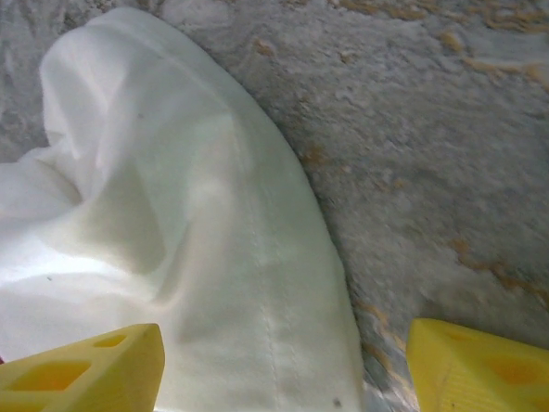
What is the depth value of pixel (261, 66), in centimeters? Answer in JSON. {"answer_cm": 11.6}
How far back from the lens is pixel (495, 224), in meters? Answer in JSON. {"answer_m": 0.079}
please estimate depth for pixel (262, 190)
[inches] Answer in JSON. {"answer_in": 3.8}
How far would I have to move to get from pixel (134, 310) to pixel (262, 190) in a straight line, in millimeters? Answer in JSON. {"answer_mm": 57}
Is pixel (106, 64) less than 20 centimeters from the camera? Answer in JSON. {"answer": true}
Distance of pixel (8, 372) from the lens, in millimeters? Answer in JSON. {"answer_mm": 69}
